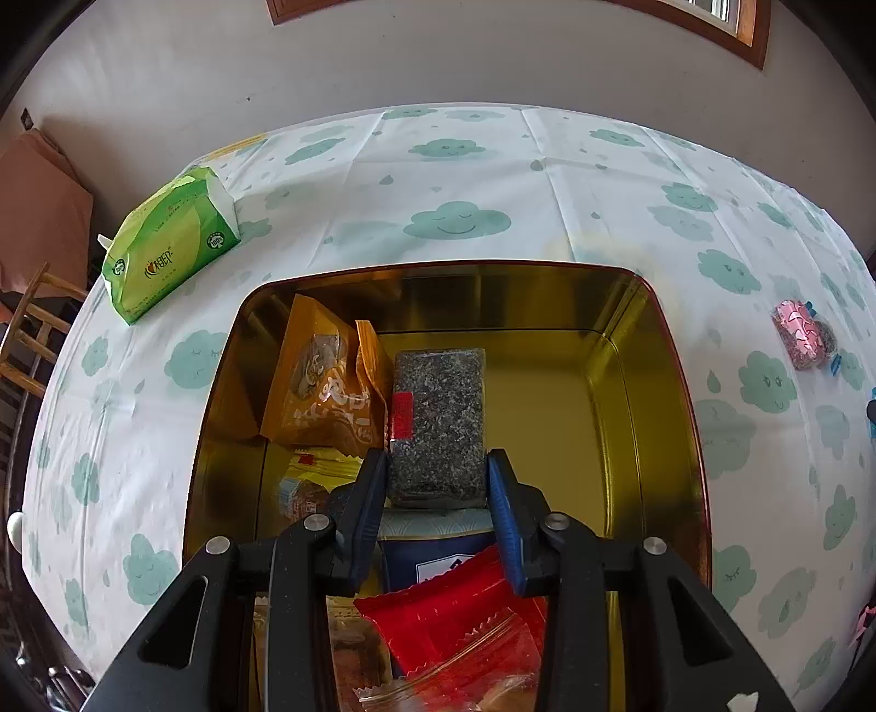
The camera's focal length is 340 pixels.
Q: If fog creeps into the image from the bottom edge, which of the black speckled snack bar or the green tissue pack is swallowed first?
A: the black speckled snack bar
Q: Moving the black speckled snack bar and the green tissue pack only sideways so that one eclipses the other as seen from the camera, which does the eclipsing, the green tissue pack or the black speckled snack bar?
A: the black speckled snack bar
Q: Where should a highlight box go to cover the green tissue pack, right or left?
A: left
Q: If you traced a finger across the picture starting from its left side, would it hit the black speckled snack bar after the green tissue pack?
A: yes
